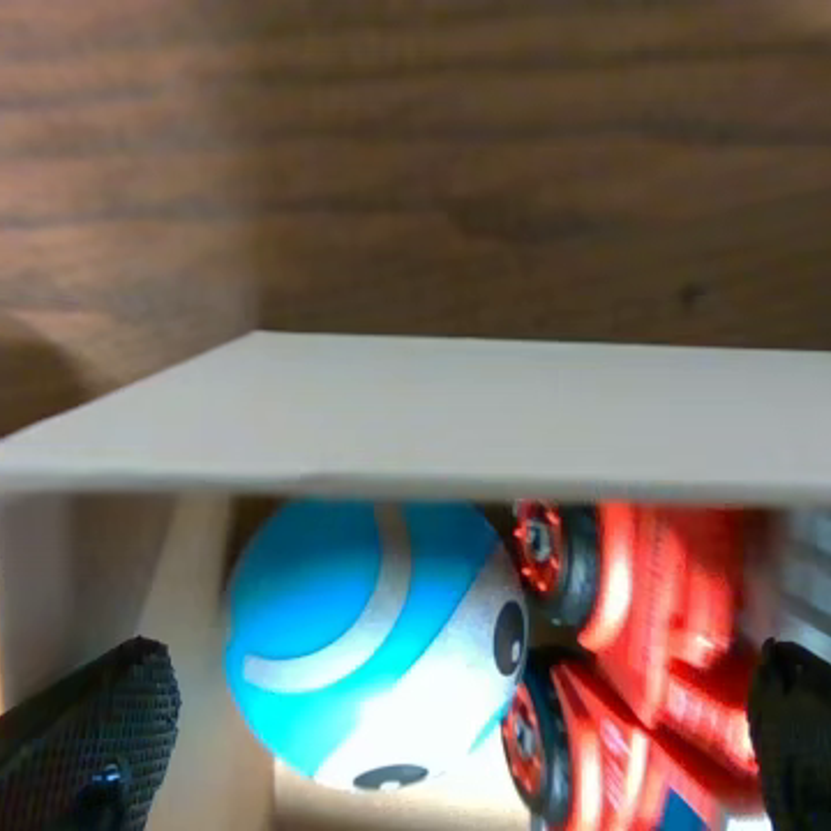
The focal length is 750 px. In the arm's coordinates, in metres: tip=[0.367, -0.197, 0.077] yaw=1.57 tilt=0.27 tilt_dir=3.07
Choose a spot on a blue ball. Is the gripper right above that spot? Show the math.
Blue ball: at (379, 626)
Going straight down, the gripper lands at: (444, 602)
Gap right in the image ≈ -0.010 m
Gap up in the image ≈ -0.003 m
Image right, in the arm's axes = (cos(yaw), sin(yaw)) = (cos(1.57), sin(1.57)) = (0.001, 1.000)
Image up, in the arm's axes = (-sin(yaw), cos(yaw)) = (-1.000, 0.001)
Move = gap right × image right + gap up × image up = -0.010 × (0.001, 1.000) + (-0.003) × (-1.000, 0.001) = (0.003, -0.010) m
New position = tip + move = (0.367, -0.197) + (0.003, -0.010) = (0.370, -0.207) m
Distance to move = √(0.003² + (-0.010)²) = 0.010 m
Lined up (within 0.02 m)? 0.010 < 0.02, so yes
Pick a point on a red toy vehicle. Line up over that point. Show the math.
Red toy vehicle: at (629, 585)
Going straight down, the gripper lands at: (444, 602)
Gap right in the image ≈ 0.033 m
Gap up in the image ≈ -0.003 m
Image right, in the arm's axes = (cos(yaw), sin(yaw)) = (cos(1.57), sin(1.57)) = (0.001, 1.000)
Image up, in the arm's axes = (-sin(yaw), cos(yaw)) = (-1.000, 0.001)
Move = gap right × image right + gap up × image up = 0.033 × (0.001, 1.000) + (-0.003) × (-1.000, 0.001) = (0.003, 0.033) m
New position = tip + move = (0.367, -0.197) + (0.003, 0.033) = (0.370, -0.164) m
Distance to move = √(0.003² + 0.033²) = 0.033 m
Lined up to begin with (within 0.02 m)? 0.033 ≥ 0.02, so no
